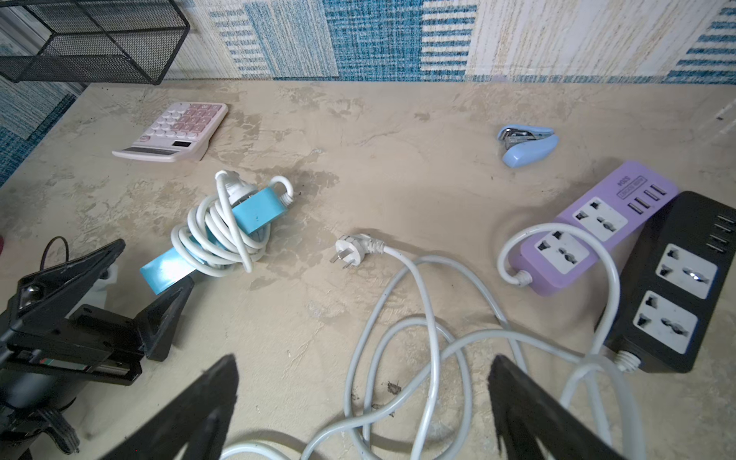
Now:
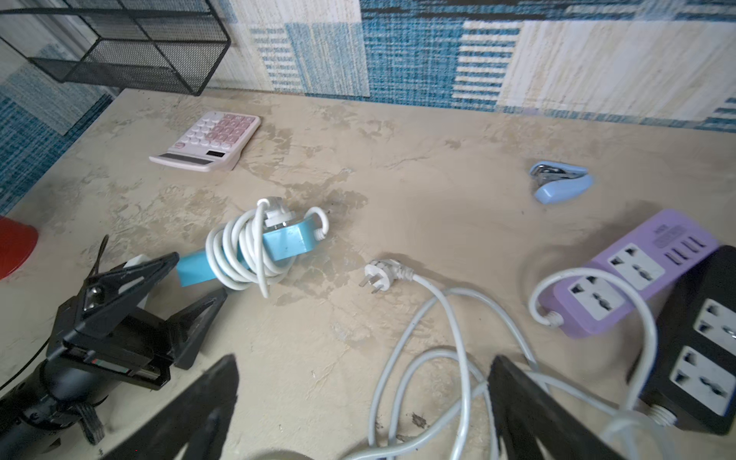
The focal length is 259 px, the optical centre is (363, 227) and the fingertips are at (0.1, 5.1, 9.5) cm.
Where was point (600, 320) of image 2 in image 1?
[566, 273]
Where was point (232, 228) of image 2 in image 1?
[196, 211]
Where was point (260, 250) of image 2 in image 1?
[233, 226]
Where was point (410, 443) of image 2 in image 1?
[384, 409]
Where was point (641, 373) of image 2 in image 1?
[606, 321]
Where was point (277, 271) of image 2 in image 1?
[254, 246]
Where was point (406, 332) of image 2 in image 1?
[378, 303]
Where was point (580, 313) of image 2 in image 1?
[547, 269]
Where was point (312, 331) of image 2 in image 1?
[286, 312]
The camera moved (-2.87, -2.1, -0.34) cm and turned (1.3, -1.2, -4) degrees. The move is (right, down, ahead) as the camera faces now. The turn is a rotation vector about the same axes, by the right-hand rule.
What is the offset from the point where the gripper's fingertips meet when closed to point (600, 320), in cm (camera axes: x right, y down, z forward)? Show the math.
Same point in image 1: (566, 273)
Lens distortion: small
Corrected for the turn = (566, 273) rotated by (-1.3, 1.2, 4) degrees = (572, 294)
Shift in x = 572 - 600 = -28 px
Pixels from centre = 572 - 363 = 209 px
Depth = (focal length · move right - pixels from centre · move ahead) / shift = (259 · (-2.87) - 209 · (-0.34)) / (-28) = (-743.33 - (-71.06)) / (-28) = -672.27 / (-28) = 24.0 cm
Right of the camera ≈ 22.0 cm
Down from the camera ≈ 8.0 cm
From the fingertips = (right, down, depth) - fingertips = (22.0, 8.0, 24.0) - (0.1, 5.1, 9.5) = (21.9, 2.9, 14.5) cm
Would the fingertips close on that exact spot? no
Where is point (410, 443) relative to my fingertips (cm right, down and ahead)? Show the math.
Same point in image 1: (384, 409)
Lens distortion: small
Corrected for the turn = (384, 409) rotated by (-1.3, 1.2, 4) degrees = (377, 419)
Shift in x = 377 - 410 = -33 px
Pixels from centre = 377 - 363 = 14 px
Depth = (focal length · move right - pixels from centre · move ahead) / shift = (259 · (-2.87) - 14 · (-0.34)) / (-33) = (-743.33 - (-4.76)) / (-33) = -738.57 / (-33) = 22.4 cm
Right of the camera ≈ 4.0 cm
Down from the camera ≈ 17.4 cm
From the fingertips = (right, down, depth) - fingertips = (4.0, 17.4, 22.4) - (0.1, 5.1, 9.5) = (3.9, 12.3, 12.9) cm
Would the fingertips close on that exact spot? no
